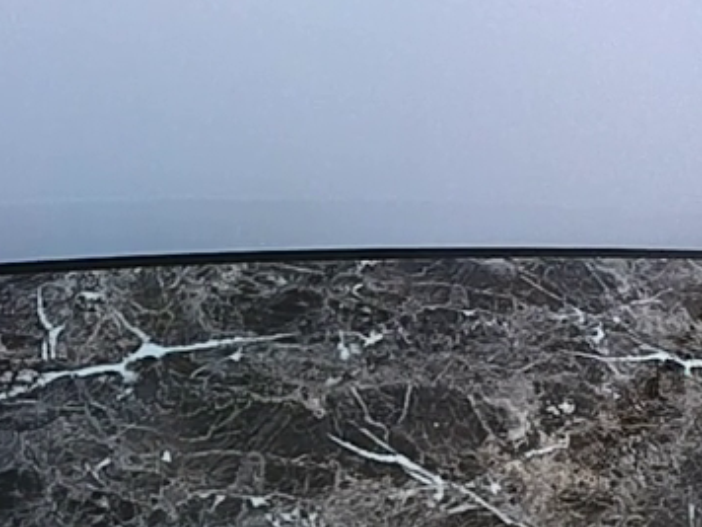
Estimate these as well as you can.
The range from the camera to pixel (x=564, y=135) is 23.5in.
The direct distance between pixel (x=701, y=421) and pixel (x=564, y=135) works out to 10.9in.
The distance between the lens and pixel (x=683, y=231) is 29.8in.
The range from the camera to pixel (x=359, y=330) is 19.6in.
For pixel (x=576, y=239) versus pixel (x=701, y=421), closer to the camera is pixel (x=701, y=421).
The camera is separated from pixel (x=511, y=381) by 19.6in.
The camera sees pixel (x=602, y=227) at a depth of 27.6in.
